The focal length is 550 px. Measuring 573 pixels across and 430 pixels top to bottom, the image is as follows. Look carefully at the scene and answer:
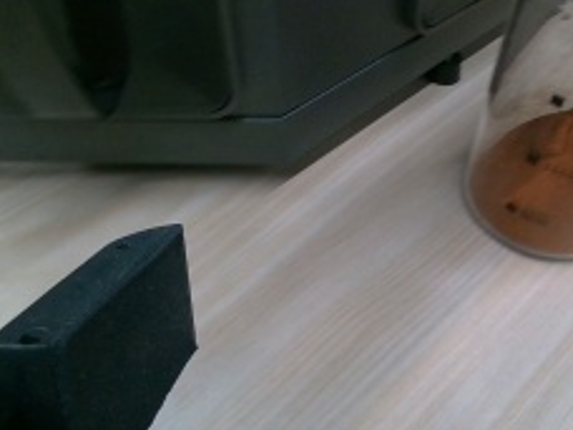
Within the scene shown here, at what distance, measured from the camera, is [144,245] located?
9.1 cm

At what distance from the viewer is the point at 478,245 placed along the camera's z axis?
0.588 ft

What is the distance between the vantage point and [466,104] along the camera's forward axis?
0.232 meters

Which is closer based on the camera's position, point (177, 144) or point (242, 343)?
point (242, 343)

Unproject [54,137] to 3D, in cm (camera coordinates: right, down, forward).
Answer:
(-7.5, -2.5, 19.2)

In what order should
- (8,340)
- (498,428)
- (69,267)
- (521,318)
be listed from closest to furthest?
(8,340), (498,428), (521,318), (69,267)

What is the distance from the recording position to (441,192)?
197 millimetres

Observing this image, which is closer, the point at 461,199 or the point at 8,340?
the point at 8,340

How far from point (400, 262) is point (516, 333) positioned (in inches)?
1.68

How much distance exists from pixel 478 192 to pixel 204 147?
0.095m

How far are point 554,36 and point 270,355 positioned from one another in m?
0.114

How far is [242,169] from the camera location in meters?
0.209

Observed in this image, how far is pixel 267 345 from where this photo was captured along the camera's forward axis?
0.159 m

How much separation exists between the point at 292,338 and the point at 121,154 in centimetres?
8.9

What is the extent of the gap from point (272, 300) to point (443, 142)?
9.9 centimetres

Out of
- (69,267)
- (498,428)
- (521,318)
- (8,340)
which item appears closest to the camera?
(8,340)

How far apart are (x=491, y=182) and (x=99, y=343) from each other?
0.134 metres

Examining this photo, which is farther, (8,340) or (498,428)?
(498,428)

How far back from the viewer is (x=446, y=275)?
172 millimetres

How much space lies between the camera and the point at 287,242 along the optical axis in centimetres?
18.4

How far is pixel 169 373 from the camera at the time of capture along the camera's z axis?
3.62 inches

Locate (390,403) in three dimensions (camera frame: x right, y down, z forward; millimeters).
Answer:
(28, 51, 145)

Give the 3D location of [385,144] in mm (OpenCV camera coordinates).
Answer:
(40, -28, 215)
